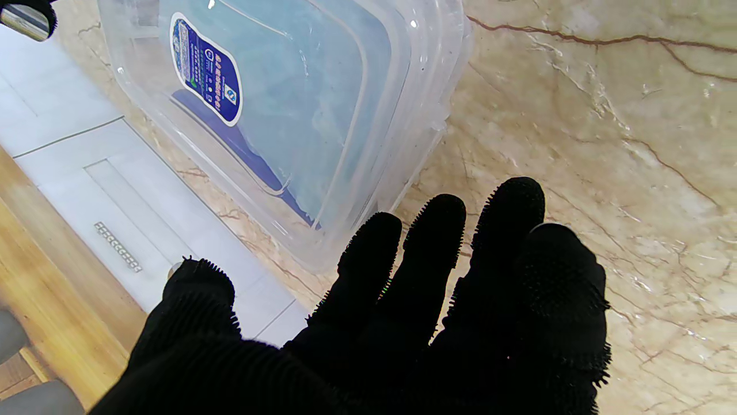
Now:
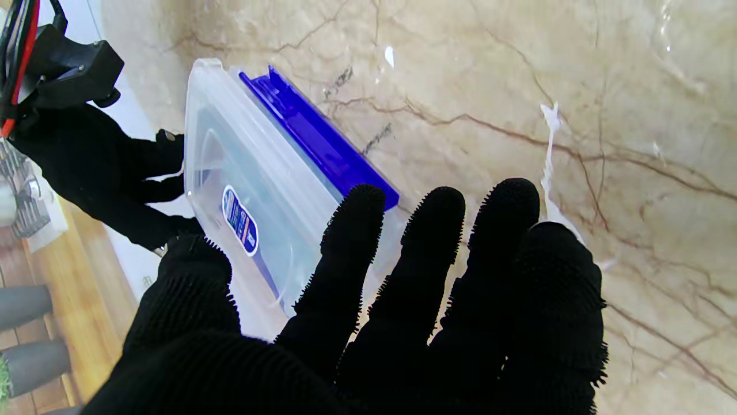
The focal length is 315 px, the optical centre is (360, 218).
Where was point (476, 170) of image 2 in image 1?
out of view
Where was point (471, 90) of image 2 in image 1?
out of view
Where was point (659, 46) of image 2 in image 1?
out of view
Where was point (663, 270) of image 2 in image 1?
out of view
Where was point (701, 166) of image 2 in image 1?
out of view
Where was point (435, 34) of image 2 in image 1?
out of view
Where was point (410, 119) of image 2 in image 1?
out of view
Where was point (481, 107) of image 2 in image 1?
out of view
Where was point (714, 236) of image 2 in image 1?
out of view
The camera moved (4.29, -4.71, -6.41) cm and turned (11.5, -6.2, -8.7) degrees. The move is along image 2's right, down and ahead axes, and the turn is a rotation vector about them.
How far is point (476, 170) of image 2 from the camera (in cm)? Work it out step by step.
Match in image 1: out of view, so can't triangulate
Estimated depth ≈ 17.3 cm
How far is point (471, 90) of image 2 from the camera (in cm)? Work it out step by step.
Match in image 1: out of view, so can't triangulate
Estimated depth ≈ 16.5 cm
